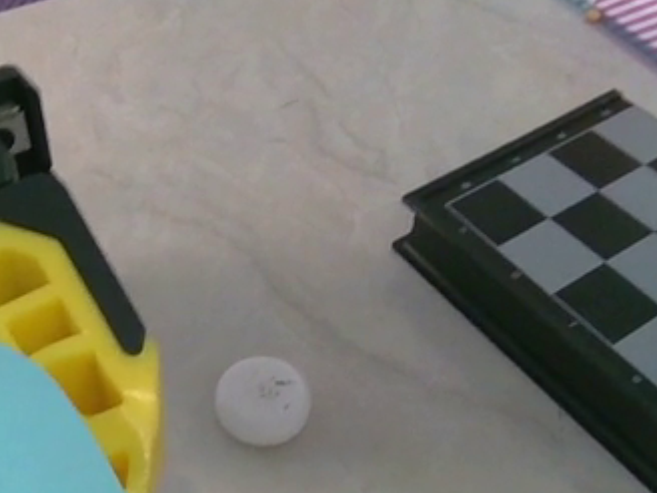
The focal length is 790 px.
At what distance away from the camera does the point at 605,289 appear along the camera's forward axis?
43.9 cm

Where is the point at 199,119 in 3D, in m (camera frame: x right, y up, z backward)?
(-0.094, 0.092, -0.574)

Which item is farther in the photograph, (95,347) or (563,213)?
(563,213)

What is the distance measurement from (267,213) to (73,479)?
0.421 m

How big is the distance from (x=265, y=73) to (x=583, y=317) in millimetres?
311

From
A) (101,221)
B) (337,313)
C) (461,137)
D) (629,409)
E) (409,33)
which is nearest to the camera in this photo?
(629,409)

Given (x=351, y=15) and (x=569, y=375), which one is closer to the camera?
(x=569, y=375)

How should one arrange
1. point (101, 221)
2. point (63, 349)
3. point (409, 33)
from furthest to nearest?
point (409, 33)
point (101, 221)
point (63, 349)

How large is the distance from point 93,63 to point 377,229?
0.270 m

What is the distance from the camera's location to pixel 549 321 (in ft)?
1.381

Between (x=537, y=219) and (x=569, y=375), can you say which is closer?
(x=569, y=375)

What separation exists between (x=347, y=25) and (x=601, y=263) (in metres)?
0.316

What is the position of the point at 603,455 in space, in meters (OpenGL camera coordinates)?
(0.138, -0.107, -0.416)

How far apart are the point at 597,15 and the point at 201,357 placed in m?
0.476

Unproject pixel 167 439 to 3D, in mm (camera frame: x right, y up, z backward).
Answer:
(-83, -100, -395)

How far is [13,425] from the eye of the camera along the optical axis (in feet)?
0.322

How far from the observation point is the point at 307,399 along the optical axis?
0.404m

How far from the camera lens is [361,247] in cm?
50.0

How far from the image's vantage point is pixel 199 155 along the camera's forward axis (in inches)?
21.57

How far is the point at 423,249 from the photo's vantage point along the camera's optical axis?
486 mm

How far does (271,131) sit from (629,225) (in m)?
0.240

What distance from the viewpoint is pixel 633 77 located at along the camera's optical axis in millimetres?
644

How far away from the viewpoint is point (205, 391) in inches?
16.48
